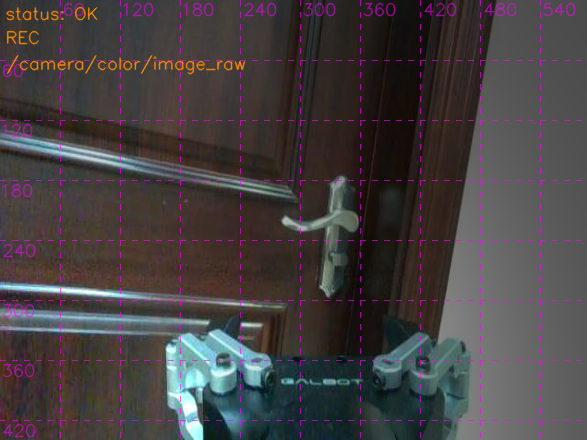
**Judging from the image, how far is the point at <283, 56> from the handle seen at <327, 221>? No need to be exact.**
7 inches or so.

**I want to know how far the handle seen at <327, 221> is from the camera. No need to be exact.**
Roughly 17 inches from the viewpoint.

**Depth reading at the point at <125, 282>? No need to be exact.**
Close to 16 inches.

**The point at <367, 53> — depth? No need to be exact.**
Close to 18 inches.

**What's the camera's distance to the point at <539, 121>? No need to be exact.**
Estimated at 18 inches.

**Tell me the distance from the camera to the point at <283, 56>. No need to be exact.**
Looks like 17 inches.

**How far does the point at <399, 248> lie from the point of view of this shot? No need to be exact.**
It's 17 inches away.

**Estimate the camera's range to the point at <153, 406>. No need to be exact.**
About 17 inches.

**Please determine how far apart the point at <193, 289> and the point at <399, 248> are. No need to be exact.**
Estimated: 12 inches.

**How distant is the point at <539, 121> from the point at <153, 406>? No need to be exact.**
Approximately 26 inches.

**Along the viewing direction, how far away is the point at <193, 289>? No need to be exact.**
Around 17 inches.

